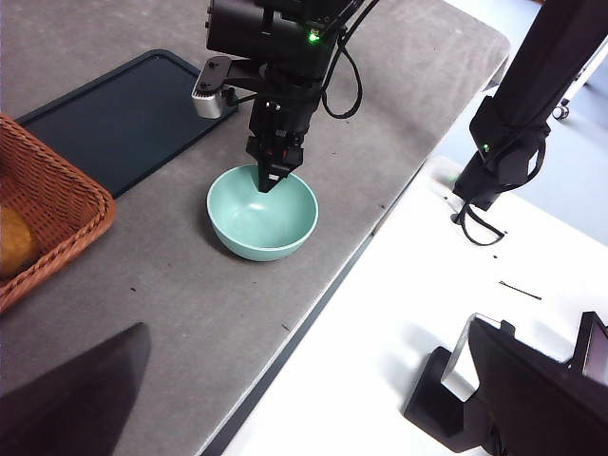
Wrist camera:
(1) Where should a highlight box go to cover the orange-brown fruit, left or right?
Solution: Left.
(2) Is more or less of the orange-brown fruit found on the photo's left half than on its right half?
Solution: More.
